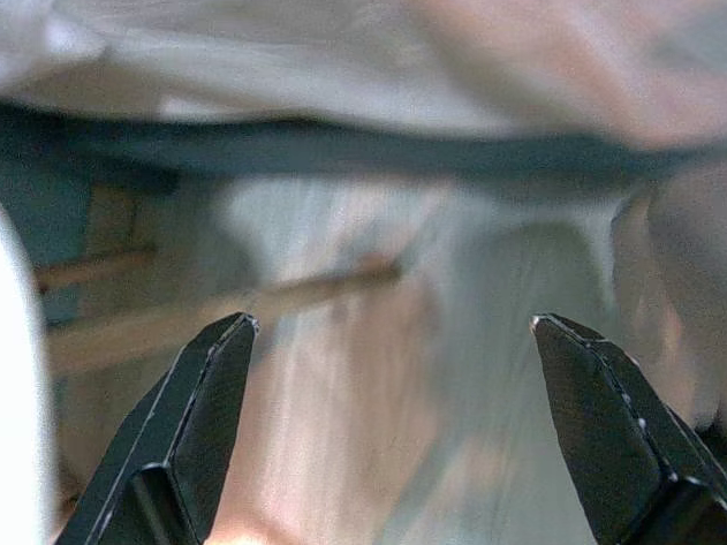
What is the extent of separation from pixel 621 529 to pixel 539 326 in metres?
0.047

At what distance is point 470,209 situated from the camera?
0.480 meters

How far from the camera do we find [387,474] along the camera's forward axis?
49.1 centimetres

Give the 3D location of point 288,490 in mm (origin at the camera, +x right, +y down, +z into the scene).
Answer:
(-87, 253, 544)

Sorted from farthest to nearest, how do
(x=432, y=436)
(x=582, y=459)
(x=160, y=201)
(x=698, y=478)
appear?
(x=160, y=201)
(x=432, y=436)
(x=582, y=459)
(x=698, y=478)

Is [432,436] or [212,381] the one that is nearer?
[212,381]

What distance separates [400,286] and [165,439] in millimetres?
440

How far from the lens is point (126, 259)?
797 millimetres

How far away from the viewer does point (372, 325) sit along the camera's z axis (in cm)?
51.5

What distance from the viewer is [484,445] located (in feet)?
1.465

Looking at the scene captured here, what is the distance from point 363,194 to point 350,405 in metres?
0.235

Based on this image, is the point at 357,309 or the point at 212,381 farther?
the point at 357,309

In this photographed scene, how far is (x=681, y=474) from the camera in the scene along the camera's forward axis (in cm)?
6.5

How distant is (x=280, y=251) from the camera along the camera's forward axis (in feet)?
1.925

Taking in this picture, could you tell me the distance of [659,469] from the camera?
67 mm

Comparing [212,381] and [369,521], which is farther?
[369,521]

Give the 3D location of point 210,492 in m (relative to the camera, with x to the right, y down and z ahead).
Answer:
(-0.026, 0.038, 0.080)

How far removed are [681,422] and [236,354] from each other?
0.080 metres

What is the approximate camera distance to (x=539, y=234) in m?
0.449

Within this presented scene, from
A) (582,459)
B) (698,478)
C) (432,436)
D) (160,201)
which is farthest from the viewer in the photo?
(160,201)

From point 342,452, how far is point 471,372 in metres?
0.172

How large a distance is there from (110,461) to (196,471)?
1.3cm

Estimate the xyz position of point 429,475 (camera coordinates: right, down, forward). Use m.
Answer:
(0.066, 0.204, 0.471)
